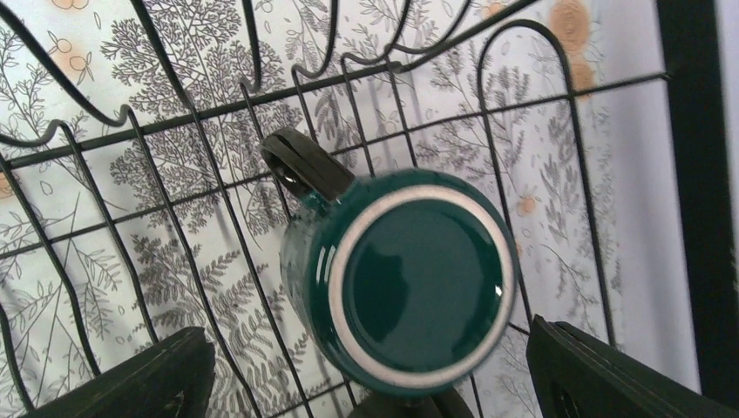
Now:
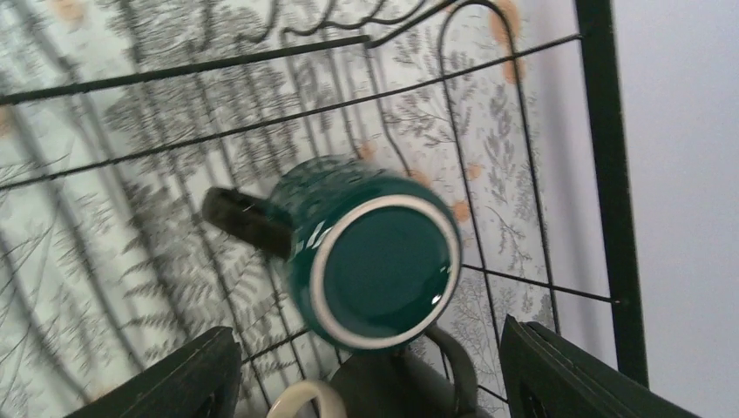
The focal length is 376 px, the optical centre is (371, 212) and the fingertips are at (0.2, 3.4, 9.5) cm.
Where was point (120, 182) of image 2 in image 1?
[129, 236]
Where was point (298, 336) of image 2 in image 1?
[319, 396]
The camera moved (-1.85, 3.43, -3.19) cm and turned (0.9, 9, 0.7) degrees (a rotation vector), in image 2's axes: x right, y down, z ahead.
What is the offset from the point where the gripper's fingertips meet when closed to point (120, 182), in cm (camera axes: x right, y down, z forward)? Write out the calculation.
Match in image 1: (129, 236)
Lens distortion: small
With the camera's turn undone = (129, 236) rotated by (-0.9, -9, -0.7) degrees = (35, 249)
Disparity in x = 35 − 120 = -85 px
Pixels from centre = 35 − 371 = -336 px
Depth = (focal length × move right − pixels from centre × move ahead) ÷ disparity = (376 × (-1.85) − (-336) × (-3.19)) ÷ (-85) = (-695.6 − 1071.84) ÷ (-85) = -1767.44 ÷ (-85) = 20.8 cm
Right of the camera ≈ -14.1 cm
Down from the camera ≈ -1.7 cm
From the fingertips = (right, down, depth) − fingertips = (-14.1, -1.7, 20.8) − (0.2, 3.4, 9.5) = (-14.3, -5.1, 11.3) cm
Between the fingers? no
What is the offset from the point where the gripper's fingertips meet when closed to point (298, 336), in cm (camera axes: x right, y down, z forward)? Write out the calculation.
Match in image 1: (319, 396)
Lens distortion: small
With the camera's turn undone = (319, 396) rotated by (-0.9, -9, -0.7) degrees = (259, 411)
Disparity in y = 411 − 336 = 75 px
Pixels from centre = 411 − 212 = 199 px
Depth = (focal length × move down − pixels from centre × move ahead) ÷ disparity = (376 × 3.43 − 199 × (-3.19)) ÷ 75 = (1289.68 − (-634.81)) ÷ 75 = 1924.49 ÷ 75 = 25.7 cm
Right of the camera = (x − centre x) × depth ÷ focal length = (298 − 371) × 25.7 ÷ 376 = -5.0 cm
Down from the camera = (y − centre y) × depth ÷ focal length = (336 − 212) × 25.7 ÷ 376 = 8.5 cm
From the fingertips = (right, down, depth) − fingertips = (-5.0, 8.5, 25.7) − (0.2, 3.4, 9.5) = (-5.2, 5.1, 16.2) cm
Between the fingers? no
